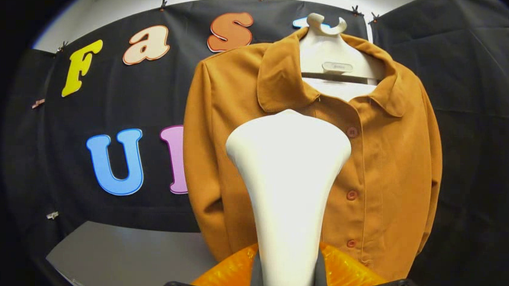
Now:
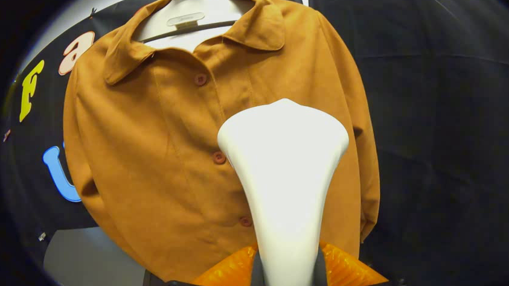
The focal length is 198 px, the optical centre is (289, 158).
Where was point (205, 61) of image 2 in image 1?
[360, 118]
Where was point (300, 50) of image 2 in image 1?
[412, 119]
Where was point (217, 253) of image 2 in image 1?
hidden
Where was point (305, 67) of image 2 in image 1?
[414, 133]
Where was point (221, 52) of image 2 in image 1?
[368, 112]
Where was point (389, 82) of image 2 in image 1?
[443, 134]
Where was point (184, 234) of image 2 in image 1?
hidden
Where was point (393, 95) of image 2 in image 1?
[445, 146]
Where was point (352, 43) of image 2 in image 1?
hidden
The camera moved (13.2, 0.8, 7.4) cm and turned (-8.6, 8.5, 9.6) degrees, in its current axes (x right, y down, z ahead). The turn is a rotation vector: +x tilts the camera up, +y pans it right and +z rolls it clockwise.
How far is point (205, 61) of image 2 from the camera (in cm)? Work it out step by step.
In image 1: (360, 118)
Lens distortion: too large to triangulate
Depth by eye ≈ 17.9 cm
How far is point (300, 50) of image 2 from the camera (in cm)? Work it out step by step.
In image 1: (412, 119)
Lens distortion: too large to triangulate
Depth by eye ≈ 21.8 cm
